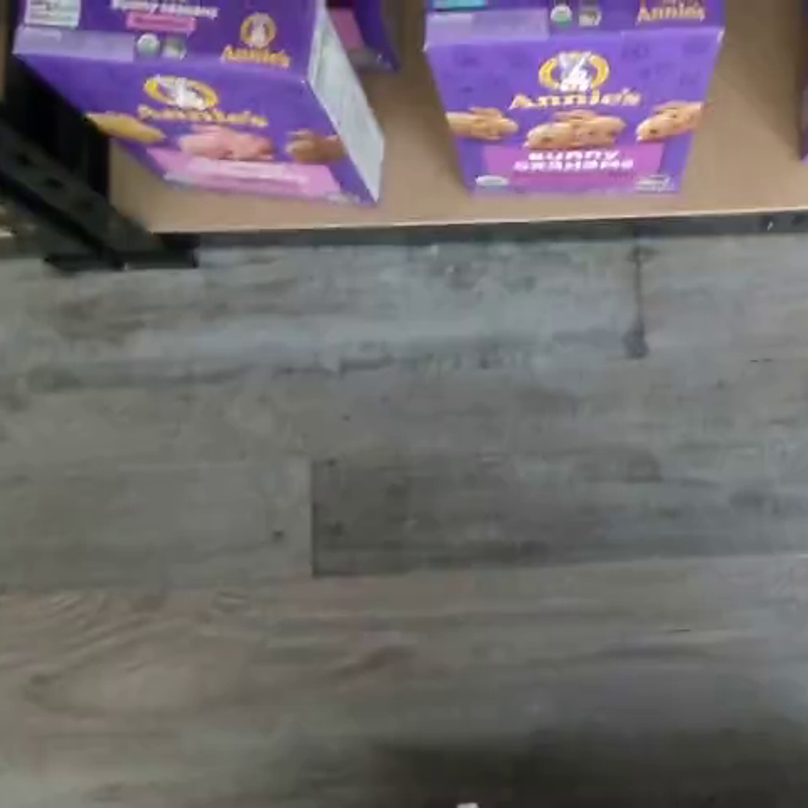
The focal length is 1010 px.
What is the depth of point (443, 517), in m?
0.708
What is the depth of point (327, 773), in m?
0.687
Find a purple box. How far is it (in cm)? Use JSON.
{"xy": [568, 100], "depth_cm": 52.6}
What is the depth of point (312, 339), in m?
0.731
